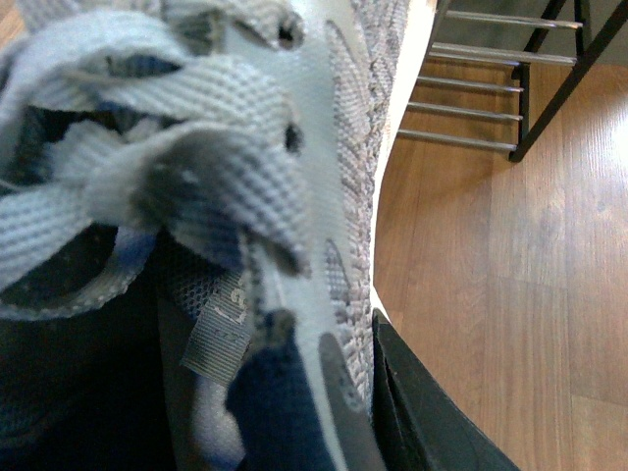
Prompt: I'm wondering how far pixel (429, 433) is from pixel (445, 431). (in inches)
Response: Looks like 0.1 in.

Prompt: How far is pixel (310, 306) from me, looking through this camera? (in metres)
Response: 0.061 m, roughly.

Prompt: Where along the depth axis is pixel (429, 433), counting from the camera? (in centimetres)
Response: Its depth is about 6.2 cm.

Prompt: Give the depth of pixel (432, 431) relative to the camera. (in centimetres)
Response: Pixel (432, 431) sits about 6.2 cm away.

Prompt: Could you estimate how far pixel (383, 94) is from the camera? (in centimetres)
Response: 9.3 cm from the camera.

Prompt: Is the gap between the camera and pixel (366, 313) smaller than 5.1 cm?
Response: no

